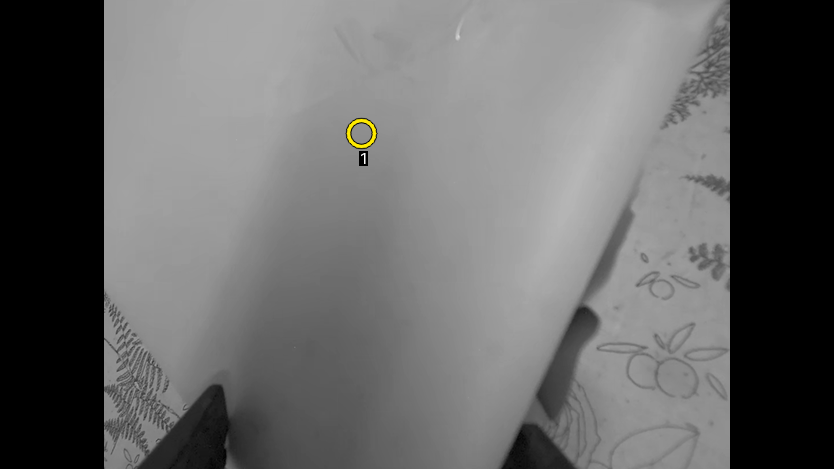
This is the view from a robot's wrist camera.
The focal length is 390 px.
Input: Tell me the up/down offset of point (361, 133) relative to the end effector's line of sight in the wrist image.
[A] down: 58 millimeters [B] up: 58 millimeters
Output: B
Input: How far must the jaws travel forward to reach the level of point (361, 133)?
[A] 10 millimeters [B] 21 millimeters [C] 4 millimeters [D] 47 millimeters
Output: B
